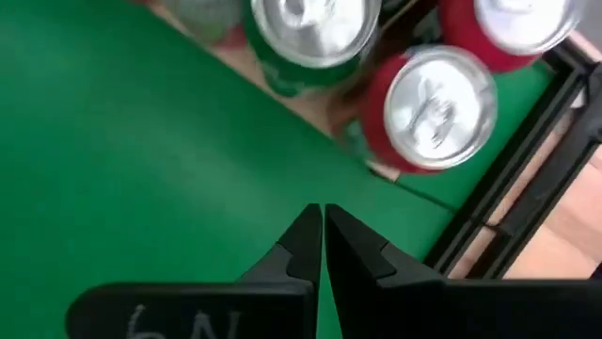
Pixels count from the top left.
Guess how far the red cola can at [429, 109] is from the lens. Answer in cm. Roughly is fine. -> 14 cm
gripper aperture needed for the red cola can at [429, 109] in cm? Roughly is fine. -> 6 cm
